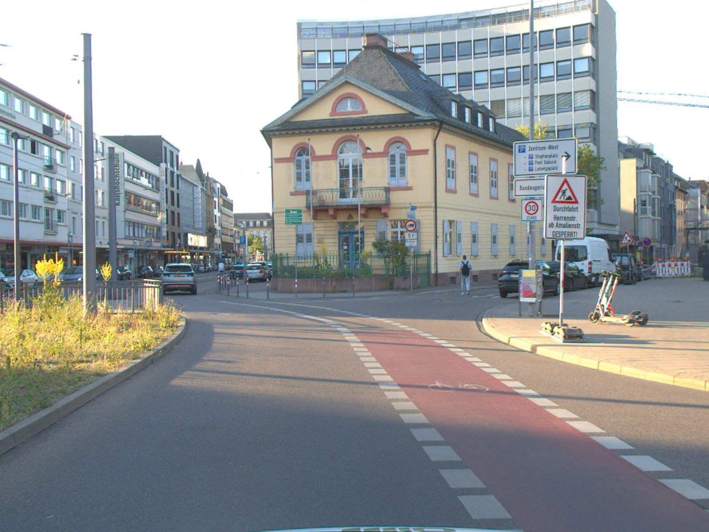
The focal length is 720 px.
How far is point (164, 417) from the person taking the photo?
744cm

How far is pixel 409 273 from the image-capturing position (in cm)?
3798

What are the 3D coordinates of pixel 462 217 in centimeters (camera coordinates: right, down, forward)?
(662, -286, 4361)

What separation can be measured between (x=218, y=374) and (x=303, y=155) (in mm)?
37182

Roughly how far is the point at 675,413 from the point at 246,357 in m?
6.93

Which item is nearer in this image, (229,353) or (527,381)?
(527,381)

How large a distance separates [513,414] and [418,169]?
108 feet

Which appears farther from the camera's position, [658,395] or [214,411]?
[658,395]

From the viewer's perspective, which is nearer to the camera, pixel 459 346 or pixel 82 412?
pixel 82 412

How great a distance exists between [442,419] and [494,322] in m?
11.9

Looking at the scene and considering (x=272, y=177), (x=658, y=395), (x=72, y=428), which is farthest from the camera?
(x=272, y=177)

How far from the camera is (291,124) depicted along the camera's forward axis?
4204 centimetres

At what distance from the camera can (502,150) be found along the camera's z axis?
160 ft

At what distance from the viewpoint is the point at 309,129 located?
136 ft

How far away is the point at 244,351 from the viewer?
43.4 feet

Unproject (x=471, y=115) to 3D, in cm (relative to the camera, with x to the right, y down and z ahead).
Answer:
(778, -958, 4758)

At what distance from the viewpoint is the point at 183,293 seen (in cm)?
3752

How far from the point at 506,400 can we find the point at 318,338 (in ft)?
24.2

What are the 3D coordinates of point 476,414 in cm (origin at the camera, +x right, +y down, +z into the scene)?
(133, 153, 776)

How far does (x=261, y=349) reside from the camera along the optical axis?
44.5 feet

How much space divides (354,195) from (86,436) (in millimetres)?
36716

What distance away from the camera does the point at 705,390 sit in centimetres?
954

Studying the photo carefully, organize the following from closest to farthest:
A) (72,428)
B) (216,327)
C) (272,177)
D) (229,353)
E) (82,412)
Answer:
1. (72,428)
2. (82,412)
3. (229,353)
4. (216,327)
5. (272,177)
